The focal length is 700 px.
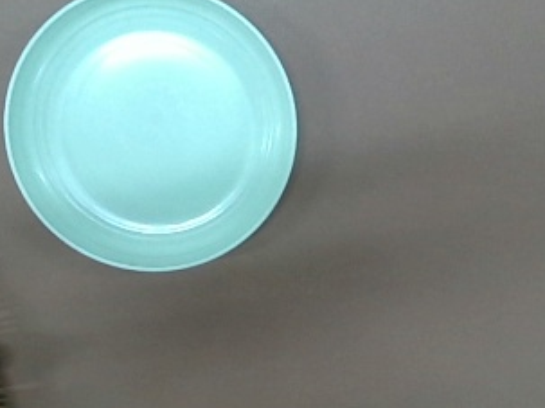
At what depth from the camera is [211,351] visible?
530 millimetres

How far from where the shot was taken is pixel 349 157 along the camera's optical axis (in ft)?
1.650

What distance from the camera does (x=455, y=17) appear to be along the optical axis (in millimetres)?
485

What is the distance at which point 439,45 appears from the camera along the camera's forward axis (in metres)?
0.489

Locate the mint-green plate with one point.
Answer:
(150, 128)

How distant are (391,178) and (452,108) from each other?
0.066 meters

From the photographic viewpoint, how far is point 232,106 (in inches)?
19.12

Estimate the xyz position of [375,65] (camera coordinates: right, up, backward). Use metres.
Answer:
(0.072, 0.097, -0.490)

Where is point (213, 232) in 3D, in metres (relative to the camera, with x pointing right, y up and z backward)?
(-0.042, -0.020, -0.493)

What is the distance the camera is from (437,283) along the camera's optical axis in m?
0.526

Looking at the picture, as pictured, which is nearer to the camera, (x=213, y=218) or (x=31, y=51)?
(x=31, y=51)

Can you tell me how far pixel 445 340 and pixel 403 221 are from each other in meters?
0.100

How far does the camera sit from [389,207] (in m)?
0.512

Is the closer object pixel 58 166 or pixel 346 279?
pixel 58 166

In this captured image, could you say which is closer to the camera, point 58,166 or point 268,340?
point 58,166

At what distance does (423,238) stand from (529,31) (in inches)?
6.45

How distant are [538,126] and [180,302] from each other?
290 millimetres

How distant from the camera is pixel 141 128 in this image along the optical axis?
48.6 cm
